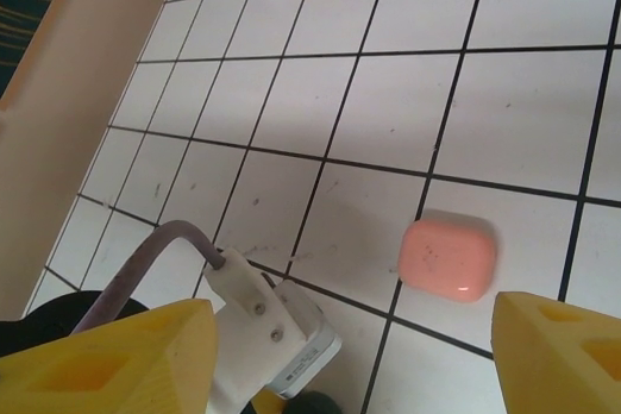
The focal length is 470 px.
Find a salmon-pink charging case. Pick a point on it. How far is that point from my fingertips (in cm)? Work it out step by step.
Where the fingertips would meet: at (351, 321), depth ≈ 9.3 cm
Salmon-pink charging case: at (447, 258), depth ≈ 28.3 cm
Forward = object depth − fingertip depth = 28.3 − 9.3 = 19.0 cm
Right of the fingertips ≈ 6.2 cm
Down from the fingertips ≈ 3.2 cm
Total distance = √(forward² + right² + down²) = √(19.0² + 6.2² + 3.2²) = 20.2 cm
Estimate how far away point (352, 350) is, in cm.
31.8
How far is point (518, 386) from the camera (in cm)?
8.0
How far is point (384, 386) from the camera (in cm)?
29.6
